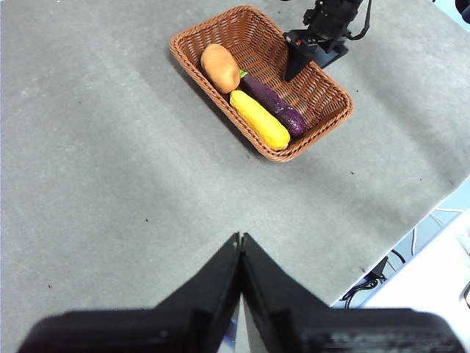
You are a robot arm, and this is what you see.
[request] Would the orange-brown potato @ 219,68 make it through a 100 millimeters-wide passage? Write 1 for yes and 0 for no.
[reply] 1
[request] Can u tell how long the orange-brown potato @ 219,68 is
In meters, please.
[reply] Maybe 0.092 meters.
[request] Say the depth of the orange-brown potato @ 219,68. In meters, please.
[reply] Approximately 0.566 meters.
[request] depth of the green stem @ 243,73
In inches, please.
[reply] I'd say 23.4 inches.
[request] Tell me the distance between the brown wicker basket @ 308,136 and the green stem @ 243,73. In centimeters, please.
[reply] Roughly 17.4 centimeters in a straight line.
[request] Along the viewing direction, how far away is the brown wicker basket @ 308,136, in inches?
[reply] Roughly 20.4 inches from the viewpoint.
